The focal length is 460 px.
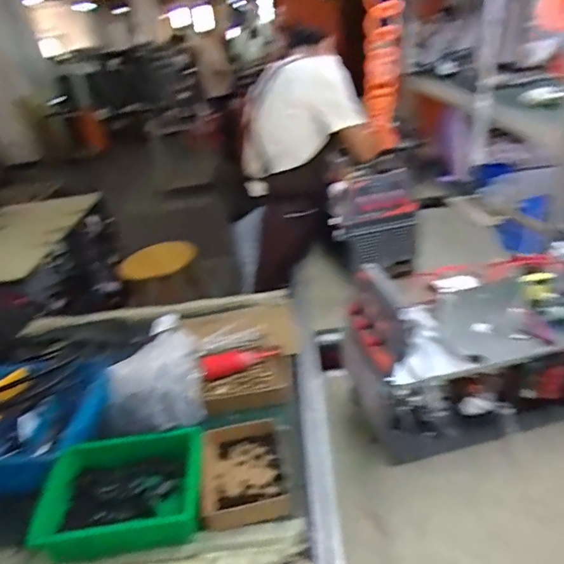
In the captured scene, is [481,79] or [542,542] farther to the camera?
[481,79]

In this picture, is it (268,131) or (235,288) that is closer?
(268,131)

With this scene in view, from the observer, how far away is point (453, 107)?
2.06 meters

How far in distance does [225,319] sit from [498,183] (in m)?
1.24

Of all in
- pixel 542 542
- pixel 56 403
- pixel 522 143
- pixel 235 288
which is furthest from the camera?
pixel 522 143

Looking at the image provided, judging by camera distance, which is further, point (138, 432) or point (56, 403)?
point (56, 403)

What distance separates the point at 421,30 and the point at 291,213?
1.45 metres

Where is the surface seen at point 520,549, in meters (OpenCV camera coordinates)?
(0.345, 0.386, 0.661)

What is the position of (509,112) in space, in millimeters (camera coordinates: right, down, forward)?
(973, -728, 1958)

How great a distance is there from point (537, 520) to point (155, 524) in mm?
566

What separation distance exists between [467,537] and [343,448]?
23.1 centimetres

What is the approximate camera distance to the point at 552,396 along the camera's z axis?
32.08 inches

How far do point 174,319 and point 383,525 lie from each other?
799 mm

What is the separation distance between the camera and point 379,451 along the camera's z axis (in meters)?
0.82

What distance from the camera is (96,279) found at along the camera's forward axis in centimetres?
267.5

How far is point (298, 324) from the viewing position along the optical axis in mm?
1242

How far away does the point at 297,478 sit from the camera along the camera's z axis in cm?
75.2

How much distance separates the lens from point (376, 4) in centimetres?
106.1

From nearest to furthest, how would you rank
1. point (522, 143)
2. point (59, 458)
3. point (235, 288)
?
point (59, 458) < point (235, 288) < point (522, 143)

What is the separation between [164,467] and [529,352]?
654 millimetres

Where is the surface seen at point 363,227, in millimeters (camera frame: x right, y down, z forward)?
(236, -159, 1322)

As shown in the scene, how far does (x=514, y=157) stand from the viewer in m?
2.08

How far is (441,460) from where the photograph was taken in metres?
0.79
